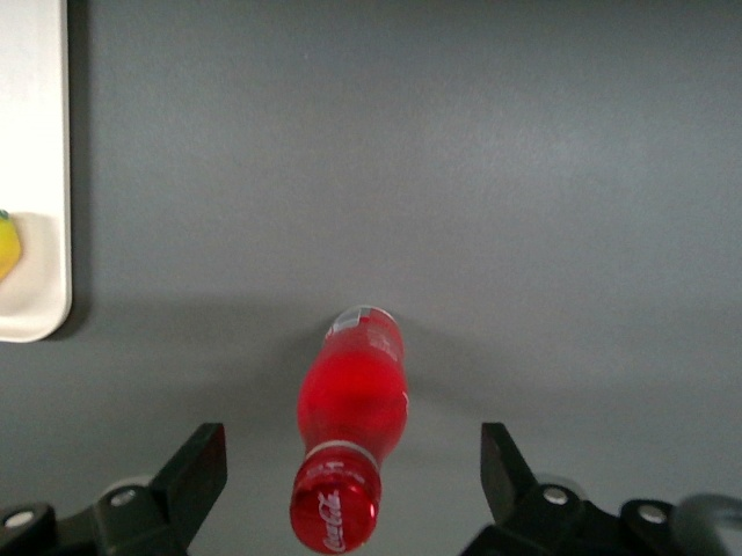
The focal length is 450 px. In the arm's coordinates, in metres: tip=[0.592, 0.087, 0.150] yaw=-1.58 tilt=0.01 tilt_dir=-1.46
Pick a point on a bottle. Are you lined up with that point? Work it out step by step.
Bottle: at (350, 400)
Where the gripper would land: (348, 431)
Offset right in the picture ≈ 0.000 m
Offset up in the picture ≈ 0.003 m
Picture right, in the arm's axes = (cos(yaw), sin(yaw)) = (cos(-1.58), sin(-1.58)) = (-0.009, -1.000)
Picture up, in the arm's axes = (-sin(yaw), cos(yaw)) = (1.000, -0.009)
Move = offset right · picture right + offset up · picture up = 0.000 · (-0.009, -1.000) + 0.003 · (1.000, -0.009) = (0.003, 0.000) m
Goal = tip + move = (0.592, 0.087) + (0.003, 0.000) = (0.595, 0.087) m
Length of the move = √(0.003² + 0.000²) = 0.003 m
Lined up (within 0.02 m)? 0.003 < 0.02, so yes
